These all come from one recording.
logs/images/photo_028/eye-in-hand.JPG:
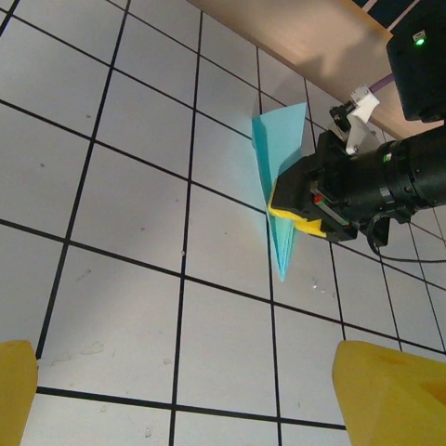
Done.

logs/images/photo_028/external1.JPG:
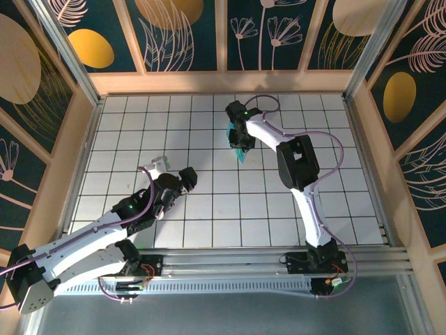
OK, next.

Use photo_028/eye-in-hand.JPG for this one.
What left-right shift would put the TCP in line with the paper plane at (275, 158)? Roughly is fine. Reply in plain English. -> The arm's lateral step to align the jaws with the paper plane at (275, 158) is 0.10 metres to the right.
